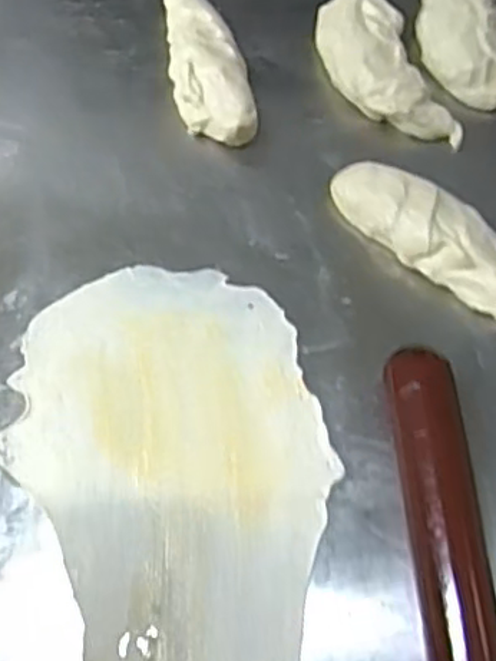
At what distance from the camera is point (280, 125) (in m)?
0.60

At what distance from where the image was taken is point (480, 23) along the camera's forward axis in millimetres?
608

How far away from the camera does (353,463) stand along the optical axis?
0.48 meters

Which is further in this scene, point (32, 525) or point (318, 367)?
point (318, 367)

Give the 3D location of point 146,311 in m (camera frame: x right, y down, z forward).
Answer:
(-0.066, -0.012, 0.517)

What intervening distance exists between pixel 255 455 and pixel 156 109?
0.933ft

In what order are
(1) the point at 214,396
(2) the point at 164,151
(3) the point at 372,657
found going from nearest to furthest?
1. (3) the point at 372,657
2. (1) the point at 214,396
3. (2) the point at 164,151

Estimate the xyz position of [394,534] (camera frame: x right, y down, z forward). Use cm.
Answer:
(8.3, 11.5, 45.6)

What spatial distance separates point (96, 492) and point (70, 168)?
0.25m

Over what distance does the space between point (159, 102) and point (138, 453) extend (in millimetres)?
282

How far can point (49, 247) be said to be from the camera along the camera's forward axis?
55.1cm

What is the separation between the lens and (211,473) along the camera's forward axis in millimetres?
469

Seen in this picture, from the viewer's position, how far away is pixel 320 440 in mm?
480

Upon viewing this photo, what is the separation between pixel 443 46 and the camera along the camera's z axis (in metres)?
0.61

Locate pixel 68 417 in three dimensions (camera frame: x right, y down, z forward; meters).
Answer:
(-0.110, 0.054, 0.481)

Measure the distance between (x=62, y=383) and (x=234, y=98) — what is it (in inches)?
9.58

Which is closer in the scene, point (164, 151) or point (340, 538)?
point (340, 538)

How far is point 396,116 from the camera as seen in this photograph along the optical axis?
0.58 meters

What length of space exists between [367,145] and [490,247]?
0.13m

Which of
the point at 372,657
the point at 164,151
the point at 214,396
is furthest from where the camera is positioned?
the point at 164,151

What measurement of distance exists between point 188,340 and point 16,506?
0.476 feet

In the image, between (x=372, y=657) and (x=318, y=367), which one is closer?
(x=372, y=657)

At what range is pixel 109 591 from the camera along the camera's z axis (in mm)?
434
